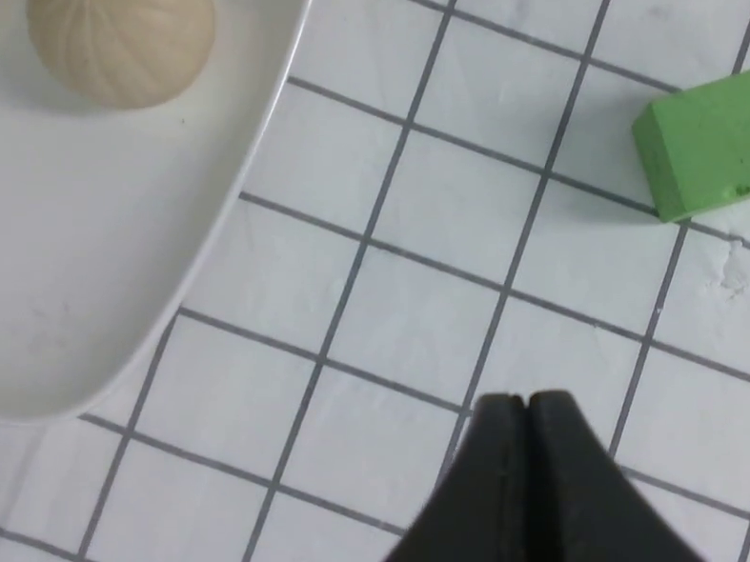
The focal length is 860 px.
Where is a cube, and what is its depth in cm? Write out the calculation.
Pixel: (717, 155)
Edge pixels: (695, 88), (731, 203)
Span in pixels = √((731 - 695)² + (203 - 88)²) = 121 px
True span ≈ 3.6 cm
Distance = focal length × true span / span in pixels = 860 × 3.6 / 121 = 25.6 cm
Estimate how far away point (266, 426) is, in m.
0.28
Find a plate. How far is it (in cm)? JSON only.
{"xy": [47, 201], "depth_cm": 27.3}
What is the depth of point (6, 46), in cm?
27.7
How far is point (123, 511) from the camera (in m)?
0.27
